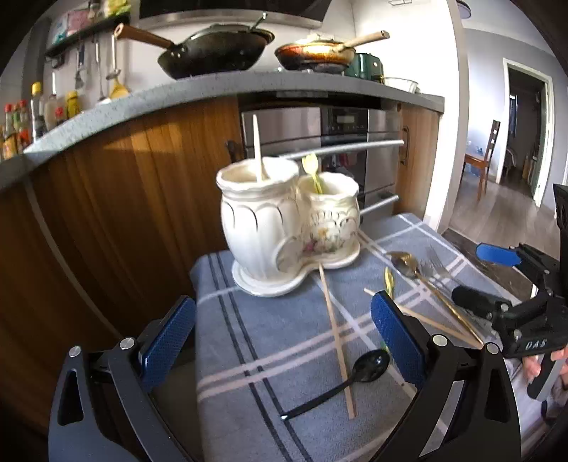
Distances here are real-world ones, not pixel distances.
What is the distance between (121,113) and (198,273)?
0.975ft

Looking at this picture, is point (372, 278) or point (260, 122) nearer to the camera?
point (372, 278)

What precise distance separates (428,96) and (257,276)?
118.6 cm

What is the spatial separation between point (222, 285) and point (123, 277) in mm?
283

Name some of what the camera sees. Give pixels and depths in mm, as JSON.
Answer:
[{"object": "twin holder", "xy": [284, 227], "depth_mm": 209}]

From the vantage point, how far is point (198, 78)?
0.914 ft

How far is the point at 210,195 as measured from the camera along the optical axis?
0.424m

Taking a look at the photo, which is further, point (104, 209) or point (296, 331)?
point (104, 209)

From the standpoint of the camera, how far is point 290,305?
25.8 cm

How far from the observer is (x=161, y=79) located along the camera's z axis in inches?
24.07

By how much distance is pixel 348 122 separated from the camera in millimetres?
523

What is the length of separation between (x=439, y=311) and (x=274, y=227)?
0.234 m

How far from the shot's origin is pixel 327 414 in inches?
5.65

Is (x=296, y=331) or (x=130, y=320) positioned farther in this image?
(x=130, y=320)

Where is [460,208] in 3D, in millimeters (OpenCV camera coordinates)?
(1523, -224, 1424)

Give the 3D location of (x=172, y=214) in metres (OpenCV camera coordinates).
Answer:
(-0.222, -0.040, 0.395)

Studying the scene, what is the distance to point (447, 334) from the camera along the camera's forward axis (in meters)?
0.186

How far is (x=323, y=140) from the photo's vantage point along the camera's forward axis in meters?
0.509
